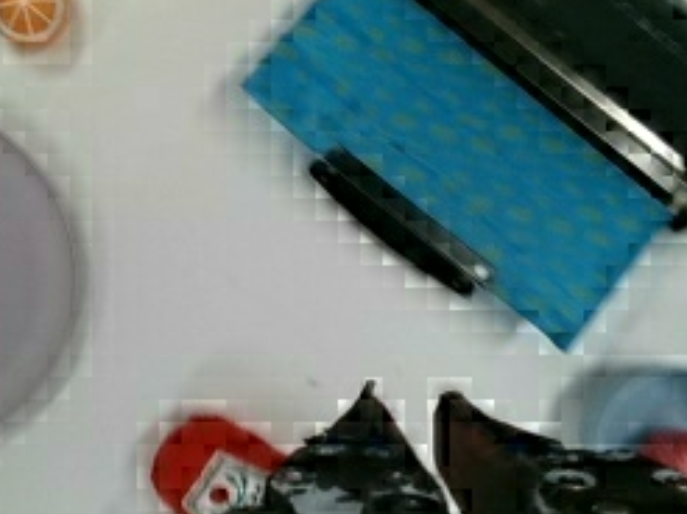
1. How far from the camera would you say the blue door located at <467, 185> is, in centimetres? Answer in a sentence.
From the lens, the blue door located at <467, 185> is about 56 cm away.
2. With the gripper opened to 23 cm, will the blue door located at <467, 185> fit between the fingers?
yes
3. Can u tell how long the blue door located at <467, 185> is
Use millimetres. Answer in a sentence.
In the real world, the longest dimension of the blue door located at <467, 185> is about 262 mm.
